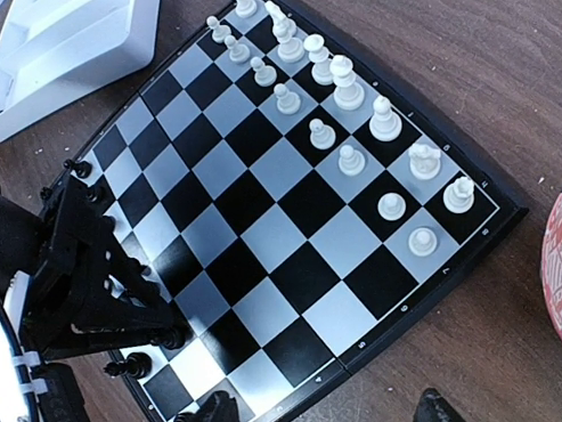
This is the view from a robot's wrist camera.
- the surface at (377,134) range from camera (inches): 8.8
- the surface at (376,34) distance to camera (inches): 10.4
- lens-to-surface at (334,278) distance (inches): 8.7
- depth to the surface at (157,372) (inches): 9.7
- lens-to-surface at (92,252) distance (inches): 7.3
